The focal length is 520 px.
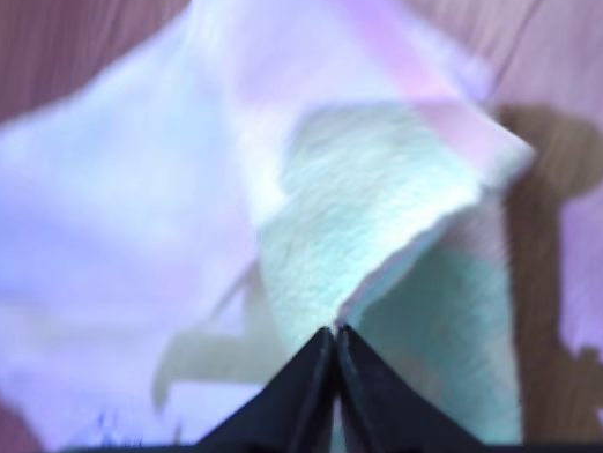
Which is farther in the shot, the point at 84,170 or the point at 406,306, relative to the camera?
the point at 84,170

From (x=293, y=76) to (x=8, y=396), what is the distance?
0.213 meters

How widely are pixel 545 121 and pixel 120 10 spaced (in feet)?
0.640

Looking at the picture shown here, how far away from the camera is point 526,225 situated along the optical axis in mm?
163

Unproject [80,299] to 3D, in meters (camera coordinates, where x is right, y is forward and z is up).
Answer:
(-0.102, 0.247, -0.034)

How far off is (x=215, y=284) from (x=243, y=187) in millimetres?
41

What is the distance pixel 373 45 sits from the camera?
187 mm

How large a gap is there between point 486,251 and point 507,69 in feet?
0.195

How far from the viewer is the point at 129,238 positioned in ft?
0.764

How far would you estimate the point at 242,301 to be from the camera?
20.7 cm

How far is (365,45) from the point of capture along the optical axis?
188mm

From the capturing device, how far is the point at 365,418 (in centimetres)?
8.9

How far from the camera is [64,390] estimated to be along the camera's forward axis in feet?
0.815

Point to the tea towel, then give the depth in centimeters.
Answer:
(113, 235), 23.7 centimeters

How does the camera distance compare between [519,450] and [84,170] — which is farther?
[84,170]

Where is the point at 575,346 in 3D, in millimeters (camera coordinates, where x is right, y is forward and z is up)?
(82, 154, -36)

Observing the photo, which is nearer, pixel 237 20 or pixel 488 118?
pixel 488 118

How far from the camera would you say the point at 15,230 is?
0.263 m
